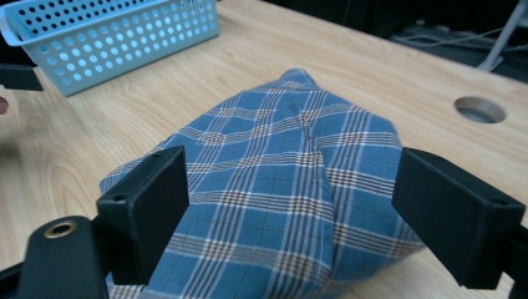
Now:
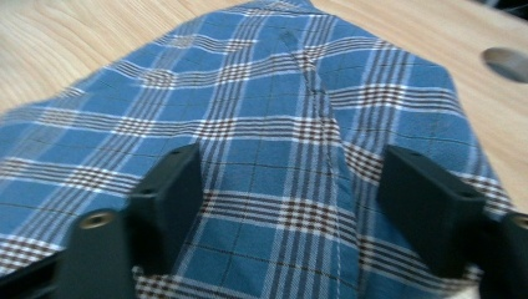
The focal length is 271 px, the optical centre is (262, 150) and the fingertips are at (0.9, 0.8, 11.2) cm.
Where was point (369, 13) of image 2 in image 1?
[362, 76]
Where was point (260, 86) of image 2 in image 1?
[278, 137]
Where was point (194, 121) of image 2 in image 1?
[237, 160]
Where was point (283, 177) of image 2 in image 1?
[290, 185]
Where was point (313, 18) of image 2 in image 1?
[312, 93]
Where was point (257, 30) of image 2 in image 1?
[275, 103]
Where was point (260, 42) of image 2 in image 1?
[277, 111]
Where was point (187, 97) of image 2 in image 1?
[233, 148]
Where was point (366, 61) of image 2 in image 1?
[344, 119]
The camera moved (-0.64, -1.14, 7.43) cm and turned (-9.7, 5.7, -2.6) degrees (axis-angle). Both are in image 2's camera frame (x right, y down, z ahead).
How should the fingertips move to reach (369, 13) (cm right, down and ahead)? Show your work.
In image 1: (362, 76)
Lens distortion: small
Without the rotation = (362, 76) rotated by (9.7, -5.7, 2.6) degrees = (342, 31)
Disparity in x = 342 - 369 = -27 px
Pixels from centre = 342 - 262 = 80 px
Depth = (focal length × move right - pixels from centre × move ahead) / disparity = (271 × (-0.64) - 80 × 7.43) / (-27) = (-173.44 - 594.4) / (-27) = -767.84 / (-27) = 28.4 cm
Right of the camera = (x - centre x) × depth / focal length = (369 - 262) × 28.4 / 271 = 11.2 cm
Down from the camera = (y - centre y) × depth / focal length = (13 - 150) × 28.4 / 271 = -14.4 cm
Offset = (right, down, depth) - fingertips = (11.2, -14.4, 28.4) - (0.9, 0.8, 11.2) = (10.3, -15.2, 17.2) cm
Between the fingers? no
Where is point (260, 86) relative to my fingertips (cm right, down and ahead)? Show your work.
In image 1: (278, 137)
Lens distortion: small
Without the rotation = (278, 137) rotated by (9.7, -5.7, 2.6) degrees = (253, 90)
Disparity in x = 253 - 260 = -7 px, too small to triangulate
Depth by eye ≈ 13.3 cm
Right of the camera = (x - centre x) × depth / focal length = (260 - 262) × 13.3 / 271 = -0.1 cm
Down from the camera = (y - centre y) × depth / focal length = (86 - 150) × 13.3 / 271 = -3.1 cm
Offset = (right, down, depth) - fingertips = (-0.1, -3.1, 13.3) - (0.9, 0.8, 11.2) = (-1.0, -3.9, 2.1) cm
Between the fingers? no
